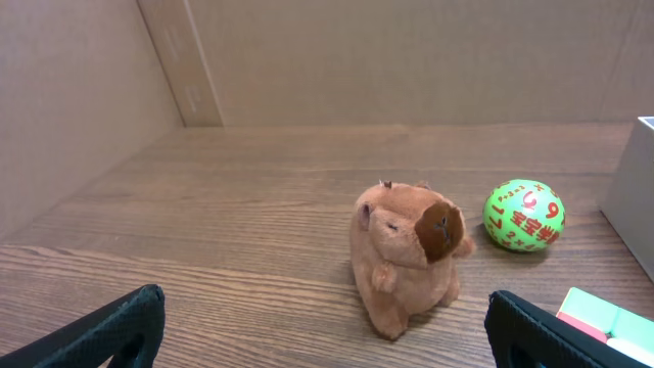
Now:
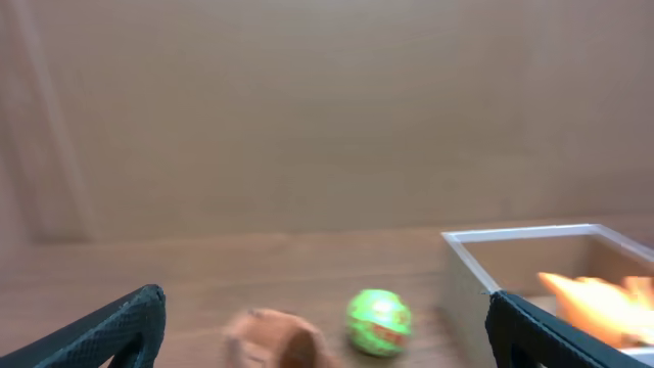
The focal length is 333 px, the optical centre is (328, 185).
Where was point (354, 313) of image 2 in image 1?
[498, 202]
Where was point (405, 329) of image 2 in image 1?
[556, 224]
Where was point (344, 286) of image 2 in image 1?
[475, 179]
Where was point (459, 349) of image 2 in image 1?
[627, 257]
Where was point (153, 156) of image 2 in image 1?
[273, 39]
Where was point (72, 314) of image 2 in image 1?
[216, 183]
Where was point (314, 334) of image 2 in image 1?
[458, 211]
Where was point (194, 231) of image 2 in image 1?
[313, 119]
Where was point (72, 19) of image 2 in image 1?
out of view
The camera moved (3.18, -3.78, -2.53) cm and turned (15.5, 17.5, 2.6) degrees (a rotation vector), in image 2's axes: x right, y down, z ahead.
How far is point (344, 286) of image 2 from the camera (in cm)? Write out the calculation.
Same point in image 1: (475, 179)
Lens distortion: small
With the camera's turn undone = (475, 179) rotated by (-15.5, -17.5, -2.6) degrees = (368, 264)
Disparity in x = 368 - 344 = 24 px
Pixels from centre = 368 - 328 = 40 px
Depth = (focal length × move right - pixels from centre × move ahead) / disparity = (333 × 3.18 - 40 × (-2.53)) / 24 = (1058.94 - (-101.2)) / 24 = 1160.14 / 24 = 48.3 cm
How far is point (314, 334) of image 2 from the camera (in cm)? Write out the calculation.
Same point in image 1: (458, 211)
Lens distortion: small
With the camera's turn undone = (458, 211) rotated by (-15.5, -17.5, -2.6) degrees = (357, 298)
Disparity in x = 357 - 314 = 43 px
Pixels from centre = 357 - 328 = 29 px
Depth = (focal length × move right - pixels from centre × move ahead) / disparity = (333 × 3.18 - 29 × (-2.53)) / 43 = (1058.94 - (-73.37)) / 43 = 1132.31 / 43 = 26.3 cm
